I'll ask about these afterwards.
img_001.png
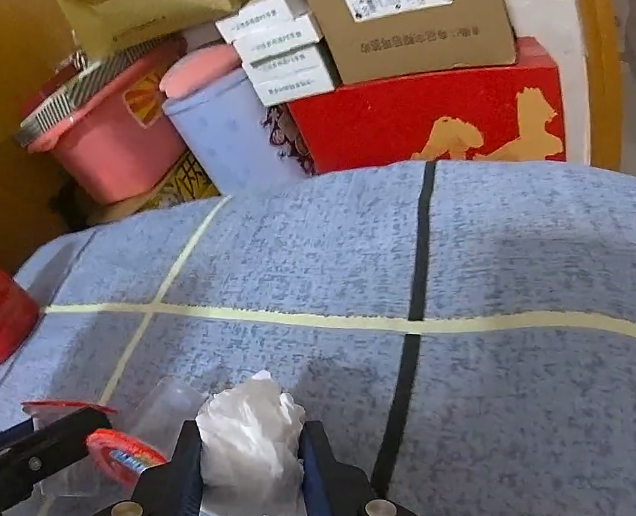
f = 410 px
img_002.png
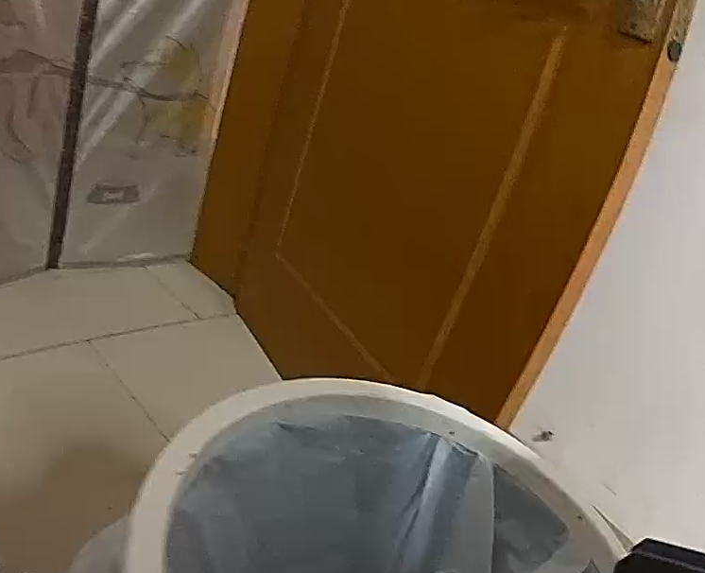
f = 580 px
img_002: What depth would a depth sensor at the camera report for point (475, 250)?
Somewhere near 78.8 centimeters.
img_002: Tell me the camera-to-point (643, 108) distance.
Point (643, 108) sits about 57.3 centimeters away.
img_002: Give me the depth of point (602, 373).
That's 105.4 centimeters.
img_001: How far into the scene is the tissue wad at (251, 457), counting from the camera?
Its depth is about 9.7 centimeters.
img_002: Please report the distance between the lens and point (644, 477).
Close to 99.4 centimeters.
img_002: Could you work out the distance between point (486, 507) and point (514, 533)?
Best guess: 2.3 centimeters.
